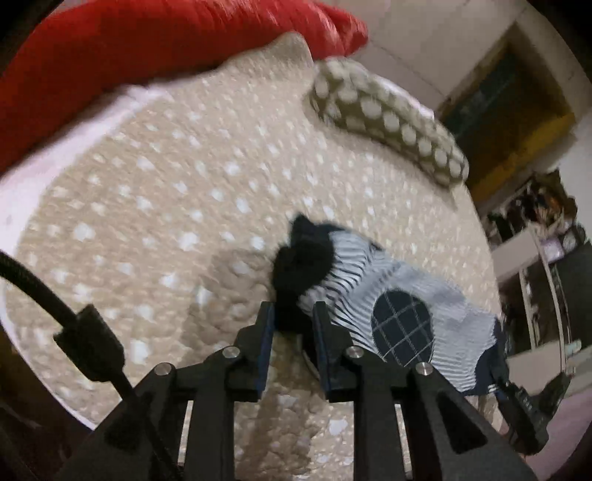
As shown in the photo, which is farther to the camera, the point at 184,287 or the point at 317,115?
the point at 317,115

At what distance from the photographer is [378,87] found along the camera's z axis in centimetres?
30.9

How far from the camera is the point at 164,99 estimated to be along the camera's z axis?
0.219 metres

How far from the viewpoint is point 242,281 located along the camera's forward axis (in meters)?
0.171

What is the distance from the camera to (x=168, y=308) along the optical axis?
0.451 ft

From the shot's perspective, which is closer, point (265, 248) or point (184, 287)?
point (184, 287)

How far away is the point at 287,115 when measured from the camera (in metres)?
0.319

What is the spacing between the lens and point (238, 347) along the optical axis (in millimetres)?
83

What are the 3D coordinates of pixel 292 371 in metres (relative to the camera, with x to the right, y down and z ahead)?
(-0.001, 0.092, 0.154)

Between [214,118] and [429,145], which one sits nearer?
[214,118]

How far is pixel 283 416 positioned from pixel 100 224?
0.209 meters

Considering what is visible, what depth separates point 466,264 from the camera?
342 millimetres

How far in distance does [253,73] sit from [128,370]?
499 millimetres

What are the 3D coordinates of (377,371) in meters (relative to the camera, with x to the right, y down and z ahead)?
(0.030, 0.044, 0.070)

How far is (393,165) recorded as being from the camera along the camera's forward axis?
37.5cm

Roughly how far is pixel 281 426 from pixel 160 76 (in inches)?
18.98

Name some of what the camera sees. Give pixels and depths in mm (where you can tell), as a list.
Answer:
- pants (403, 292)
- beige spotted bedspread (155, 222): 161 mm

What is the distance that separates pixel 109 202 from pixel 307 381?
8.73 inches
